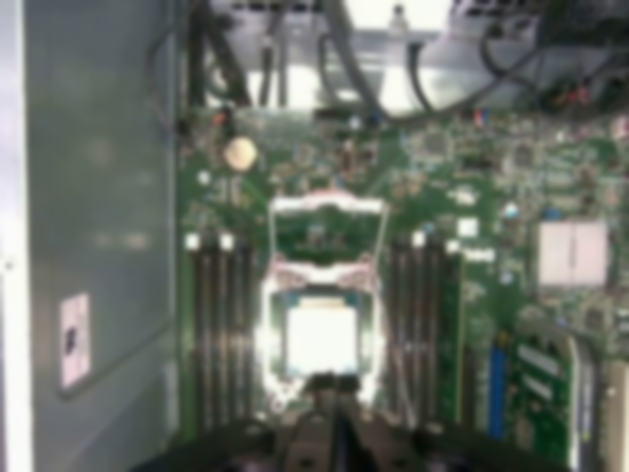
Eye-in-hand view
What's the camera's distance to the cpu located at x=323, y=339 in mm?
247 mm
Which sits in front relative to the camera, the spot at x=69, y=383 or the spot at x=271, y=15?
The spot at x=69, y=383
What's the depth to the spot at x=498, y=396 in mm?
251 mm
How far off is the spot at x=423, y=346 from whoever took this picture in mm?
255 mm
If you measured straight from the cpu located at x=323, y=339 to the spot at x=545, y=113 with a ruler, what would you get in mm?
205 mm
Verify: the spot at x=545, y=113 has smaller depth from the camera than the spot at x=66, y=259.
No
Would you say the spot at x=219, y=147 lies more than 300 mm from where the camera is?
No
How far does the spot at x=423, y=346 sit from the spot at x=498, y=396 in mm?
58 mm
